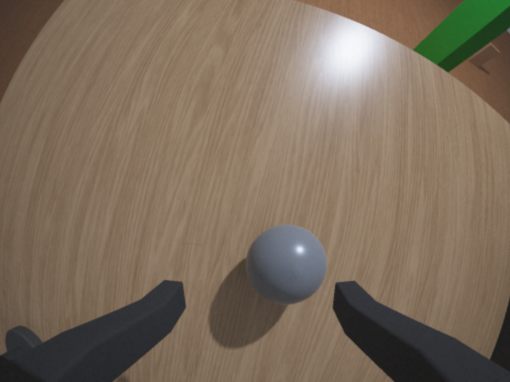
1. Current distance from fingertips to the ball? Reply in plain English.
Estimated at 6.4 cm.
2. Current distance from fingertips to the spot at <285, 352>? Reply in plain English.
Estimated at 16.8 cm.
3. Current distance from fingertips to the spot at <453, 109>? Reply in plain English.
Estimated at 40.2 cm.
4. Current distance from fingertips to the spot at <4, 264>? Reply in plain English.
Estimated at 35.3 cm.
